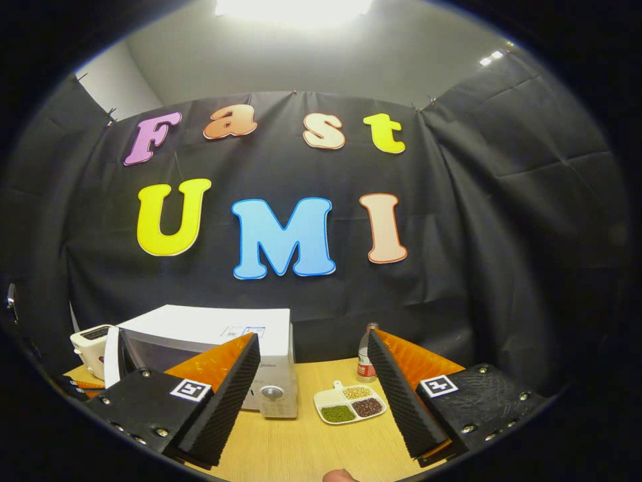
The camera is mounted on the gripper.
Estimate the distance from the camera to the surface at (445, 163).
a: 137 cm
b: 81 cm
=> b
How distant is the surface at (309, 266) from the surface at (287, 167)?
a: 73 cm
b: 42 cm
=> b
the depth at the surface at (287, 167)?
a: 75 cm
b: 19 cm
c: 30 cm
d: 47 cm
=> a
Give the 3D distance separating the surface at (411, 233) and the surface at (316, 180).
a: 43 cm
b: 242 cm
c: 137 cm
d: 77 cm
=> a
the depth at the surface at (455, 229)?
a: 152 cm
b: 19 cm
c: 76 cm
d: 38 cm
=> c
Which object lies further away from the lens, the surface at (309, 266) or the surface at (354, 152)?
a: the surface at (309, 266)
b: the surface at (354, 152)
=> b
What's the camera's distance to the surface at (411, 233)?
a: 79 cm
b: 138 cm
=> a
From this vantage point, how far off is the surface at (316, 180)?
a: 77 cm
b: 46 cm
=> a
